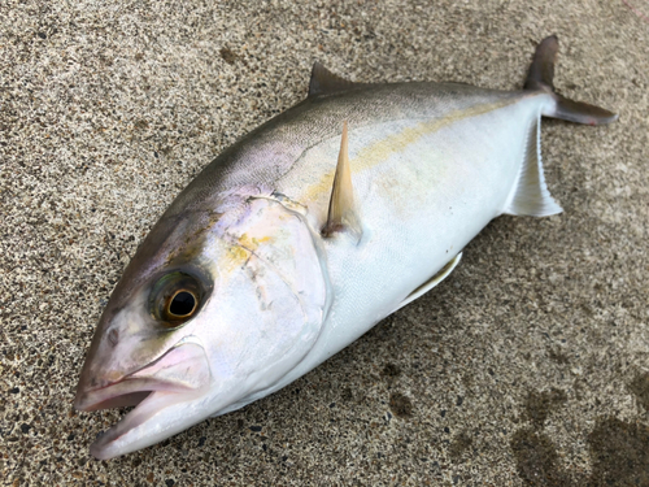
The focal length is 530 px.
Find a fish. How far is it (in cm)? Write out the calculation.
Pixel: (312, 239)
Endpoints: (74, 407), (553, 72)
Apparent size = √((553 - 74)² + (407 - 72)²) = 585 px
Real size ≈ 34.0 cm
Depth = focal length × real size / apparent size = 530 × 34.0 / 585 = 30.8 cm
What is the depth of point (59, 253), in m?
0.375
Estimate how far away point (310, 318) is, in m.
0.284
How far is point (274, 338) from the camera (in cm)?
27.1
